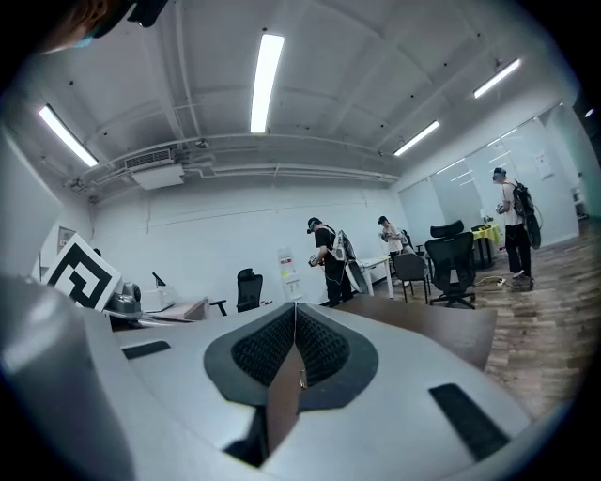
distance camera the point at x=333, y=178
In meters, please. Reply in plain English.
The estimated depth of the point at x=333, y=178 from the camera is 3.444m.
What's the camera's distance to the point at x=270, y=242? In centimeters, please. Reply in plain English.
The point at x=270, y=242 appears at a camera distance of 259.0cm.
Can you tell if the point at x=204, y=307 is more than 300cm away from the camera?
No
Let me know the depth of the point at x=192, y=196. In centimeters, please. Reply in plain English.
The point at x=192, y=196 sits 232.2cm from the camera.
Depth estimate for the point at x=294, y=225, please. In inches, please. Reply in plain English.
The point at x=294, y=225 is at a depth of 110.5in.
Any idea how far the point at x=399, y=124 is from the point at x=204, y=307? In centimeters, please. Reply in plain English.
Measured in 3D, the distance from the point at x=399, y=124 to the point at x=204, y=307 is 534.9cm.
